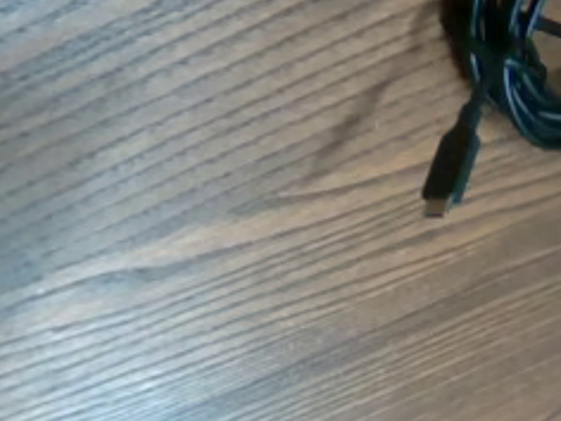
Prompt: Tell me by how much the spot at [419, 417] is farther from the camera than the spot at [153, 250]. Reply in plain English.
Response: 8.8 cm more distance.

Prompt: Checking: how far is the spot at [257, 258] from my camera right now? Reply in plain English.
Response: Its depth is about 28.9 cm.

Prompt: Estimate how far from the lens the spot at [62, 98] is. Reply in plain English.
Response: Roughly 23.7 cm.

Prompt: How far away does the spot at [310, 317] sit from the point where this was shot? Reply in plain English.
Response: 30.9 cm, roughly.

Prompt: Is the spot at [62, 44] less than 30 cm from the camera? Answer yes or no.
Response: Yes

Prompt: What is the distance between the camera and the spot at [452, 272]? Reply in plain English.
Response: It's 33.6 cm away.

